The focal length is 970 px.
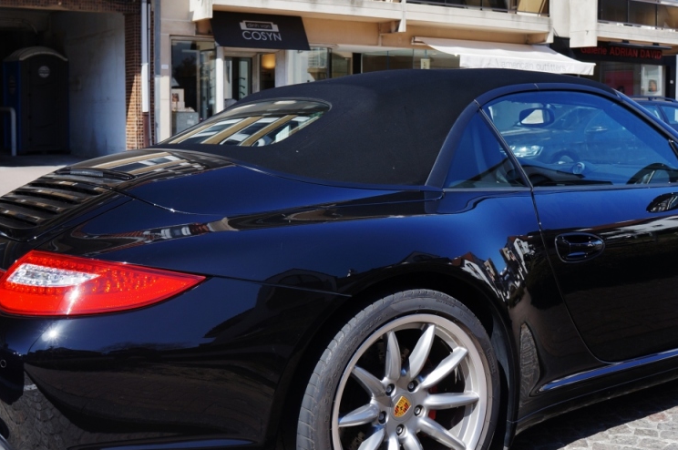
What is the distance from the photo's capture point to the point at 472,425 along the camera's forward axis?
328cm

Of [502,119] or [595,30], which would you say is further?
[595,30]

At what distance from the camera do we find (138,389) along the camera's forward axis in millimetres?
2703

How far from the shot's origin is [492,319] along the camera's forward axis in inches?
132

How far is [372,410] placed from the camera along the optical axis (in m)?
3.05

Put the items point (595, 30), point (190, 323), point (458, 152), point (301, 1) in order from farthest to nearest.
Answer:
point (595, 30)
point (301, 1)
point (458, 152)
point (190, 323)

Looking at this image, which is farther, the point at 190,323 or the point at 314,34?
the point at 314,34

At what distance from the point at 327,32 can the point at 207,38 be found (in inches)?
129

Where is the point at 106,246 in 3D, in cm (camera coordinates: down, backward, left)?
(6, -280, 66)

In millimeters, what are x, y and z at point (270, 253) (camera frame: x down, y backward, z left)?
(84, -2877, 201)

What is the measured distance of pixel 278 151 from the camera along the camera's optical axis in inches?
136

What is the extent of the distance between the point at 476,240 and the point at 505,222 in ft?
0.62

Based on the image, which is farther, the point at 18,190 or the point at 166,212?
the point at 18,190

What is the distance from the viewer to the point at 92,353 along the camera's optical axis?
2660 mm

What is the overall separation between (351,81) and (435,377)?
141cm

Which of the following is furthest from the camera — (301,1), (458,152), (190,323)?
(301,1)

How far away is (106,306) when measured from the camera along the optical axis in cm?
270

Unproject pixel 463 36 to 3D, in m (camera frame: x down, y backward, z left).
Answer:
(-5.12, -26.23, -3.38)

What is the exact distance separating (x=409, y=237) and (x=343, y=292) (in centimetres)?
33

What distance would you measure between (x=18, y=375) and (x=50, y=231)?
1.47 ft

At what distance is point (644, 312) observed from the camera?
3803mm

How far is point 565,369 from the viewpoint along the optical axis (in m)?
3.54

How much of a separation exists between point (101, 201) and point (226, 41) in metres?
19.3
